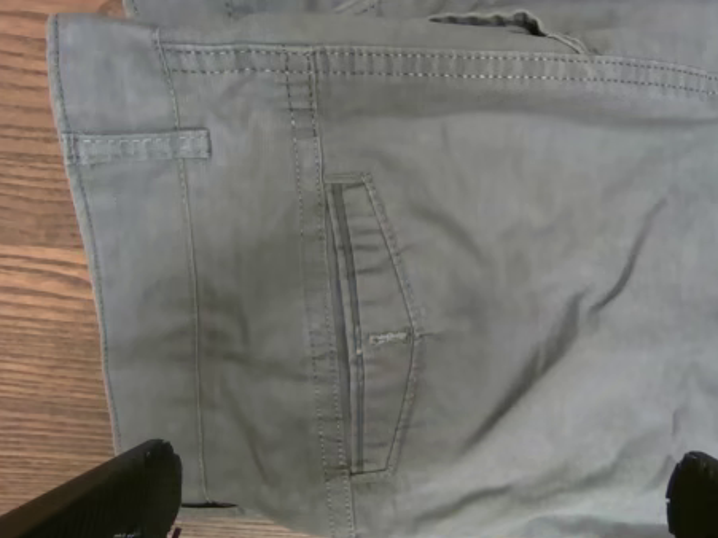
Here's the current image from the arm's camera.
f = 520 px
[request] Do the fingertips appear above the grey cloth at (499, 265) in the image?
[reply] No.
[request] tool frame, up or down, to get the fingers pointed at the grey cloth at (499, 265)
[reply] Down.
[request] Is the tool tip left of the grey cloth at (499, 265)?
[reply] Yes.
